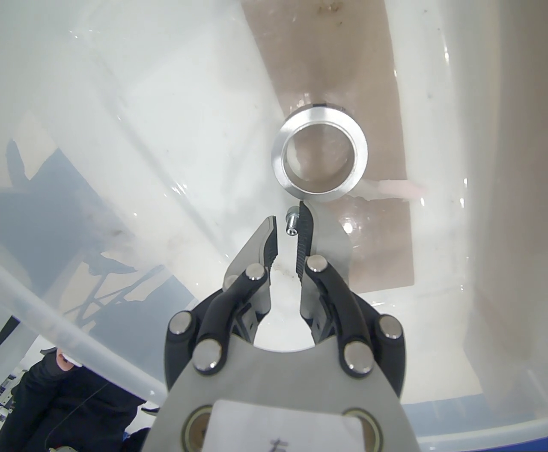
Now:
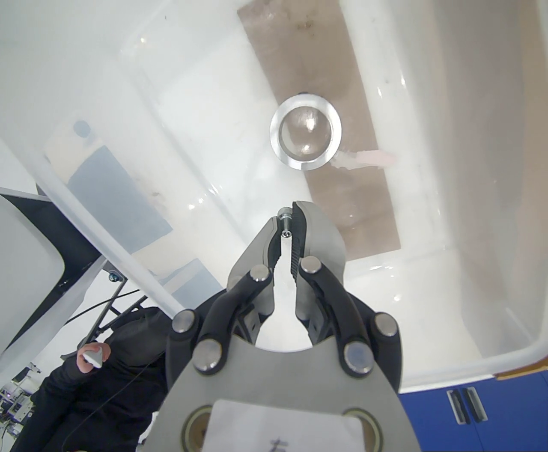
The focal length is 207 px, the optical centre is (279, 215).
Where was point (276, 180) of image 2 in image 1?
[276, 206]
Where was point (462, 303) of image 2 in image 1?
[467, 336]
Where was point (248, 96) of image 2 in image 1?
[245, 101]
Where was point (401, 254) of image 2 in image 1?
[412, 289]
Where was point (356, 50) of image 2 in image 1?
[396, 50]
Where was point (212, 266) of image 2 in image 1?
[196, 291]
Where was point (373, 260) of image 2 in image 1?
[381, 294]
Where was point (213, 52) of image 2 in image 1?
[197, 37]
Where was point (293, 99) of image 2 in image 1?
[306, 113]
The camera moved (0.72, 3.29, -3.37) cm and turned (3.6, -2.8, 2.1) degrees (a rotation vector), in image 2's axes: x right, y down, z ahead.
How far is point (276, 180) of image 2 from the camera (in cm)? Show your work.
In image 1: (276, 206)
Lens distortion: small
With the camera's turn undone = (276, 206) rotated by (-3.6, 2.8, -2.1) degrees = (286, 219)
Disparity in y = 219 − 180 = 39 px
Pixels from centre = 219 − 215 = 4 px
Depth = (focal length × move down − pixels from centre × move ahead) / disparity = (207 × 3.29 − 4 × (-3.37)) / 39 = (681.03 − (-13.48)) / 39 = 694.51 / 39 = 17.8 cm
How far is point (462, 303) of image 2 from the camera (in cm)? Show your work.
In image 1: (467, 336)
Lens distortion: too large to triangulate
Depth ≈ 21.6 cm
